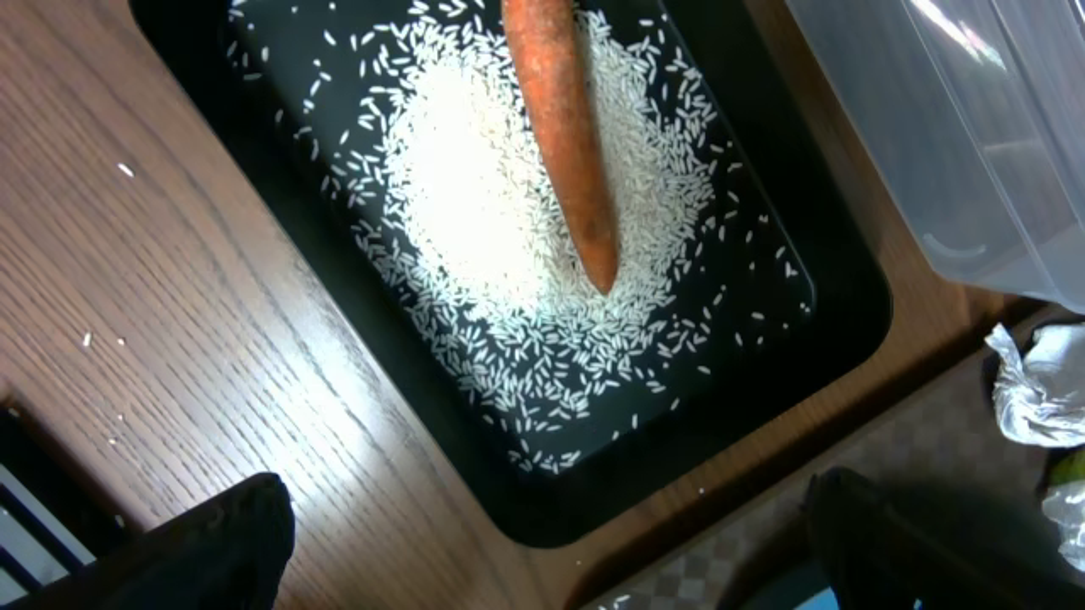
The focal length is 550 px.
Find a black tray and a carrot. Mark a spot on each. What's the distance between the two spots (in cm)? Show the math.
Black tray: at (548, 509), depth ≈ 25.1 cm
Carrot: at (539, 27), depth ≈ 20.4 cm
Offset in the image plane ≈ 19.6 cm
Depth offset = 25.1 − 20.4 = 4.7 cm
Straight-line distance = √(offset in the image plane² + depth offset²) = √(19.6² + 4.7²) = 20.2 cm
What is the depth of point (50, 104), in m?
0.22
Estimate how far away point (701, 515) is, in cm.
27.6
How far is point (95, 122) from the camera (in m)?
0.23
